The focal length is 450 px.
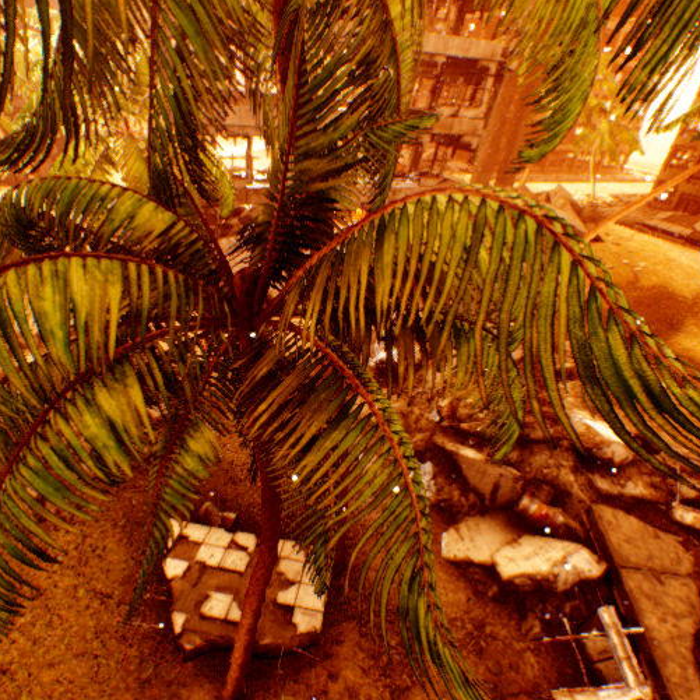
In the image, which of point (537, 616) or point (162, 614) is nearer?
point (162, 614)

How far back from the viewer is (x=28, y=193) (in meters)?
2.29

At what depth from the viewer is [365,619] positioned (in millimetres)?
8318

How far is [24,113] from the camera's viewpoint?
1025 cm

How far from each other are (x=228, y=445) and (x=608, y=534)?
30.2 feet

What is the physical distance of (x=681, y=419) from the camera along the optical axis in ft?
4.54

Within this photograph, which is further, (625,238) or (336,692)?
(625,238)

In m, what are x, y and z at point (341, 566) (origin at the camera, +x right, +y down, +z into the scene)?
(-0.20, 4.57, 9.17)

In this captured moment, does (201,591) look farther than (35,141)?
Yes

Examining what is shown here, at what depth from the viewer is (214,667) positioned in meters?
7.19

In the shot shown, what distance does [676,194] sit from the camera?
40495mm

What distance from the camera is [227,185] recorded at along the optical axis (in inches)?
505

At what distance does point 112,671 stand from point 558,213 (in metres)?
29.7

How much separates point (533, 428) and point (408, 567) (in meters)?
10.2

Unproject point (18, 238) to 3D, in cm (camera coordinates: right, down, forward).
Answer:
(-190, -64, 243)

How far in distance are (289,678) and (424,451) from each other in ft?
21.3

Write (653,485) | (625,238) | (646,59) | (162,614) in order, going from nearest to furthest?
(646,59)
(162,614)
(653,485)
(625,238)

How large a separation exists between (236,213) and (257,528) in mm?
19376

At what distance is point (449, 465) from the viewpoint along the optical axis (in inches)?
448

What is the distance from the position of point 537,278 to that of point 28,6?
5170 centimetres

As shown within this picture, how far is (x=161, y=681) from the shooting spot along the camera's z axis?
691 centimetres

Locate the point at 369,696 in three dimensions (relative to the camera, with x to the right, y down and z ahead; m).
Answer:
(0.31, 5.80, 7.20)

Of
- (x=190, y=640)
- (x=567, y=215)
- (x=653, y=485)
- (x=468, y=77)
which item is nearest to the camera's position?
(x=190, y=640)
